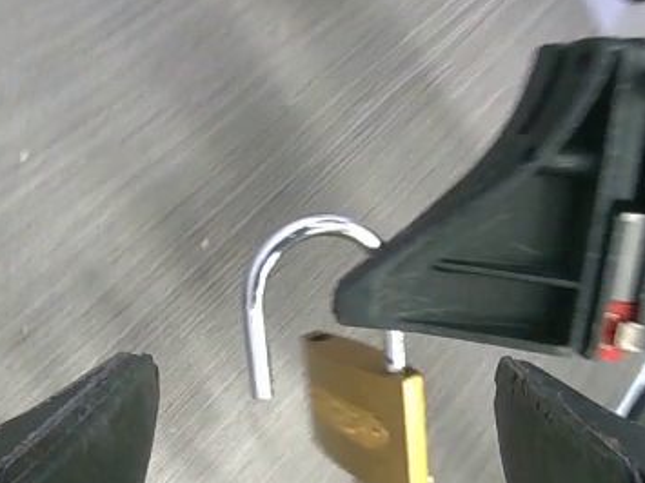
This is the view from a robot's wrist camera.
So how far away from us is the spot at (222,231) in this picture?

0.365 m

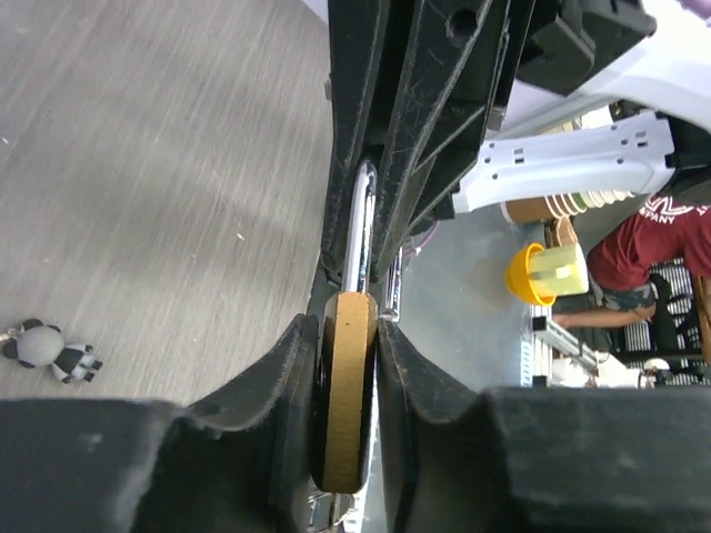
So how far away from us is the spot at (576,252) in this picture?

0.703 m

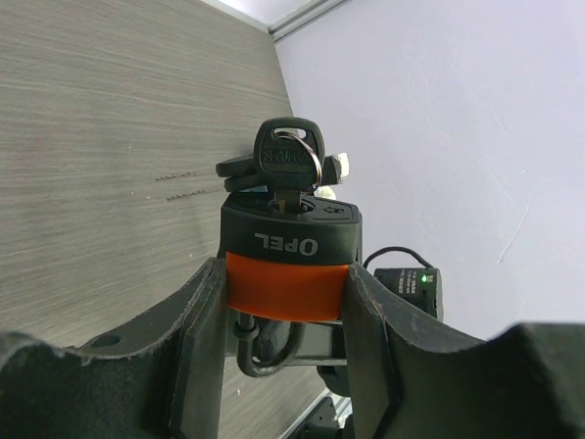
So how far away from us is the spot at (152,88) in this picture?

0.513 m

